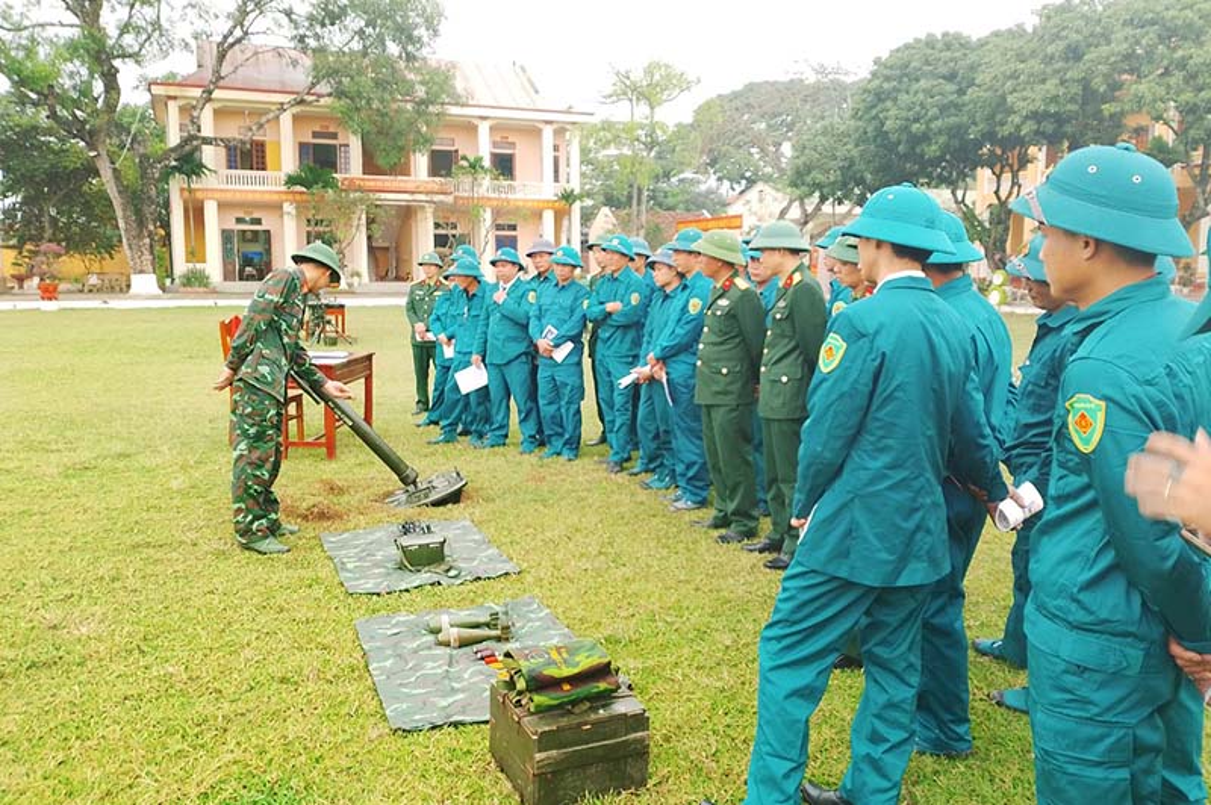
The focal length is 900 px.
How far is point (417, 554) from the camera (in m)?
5.074
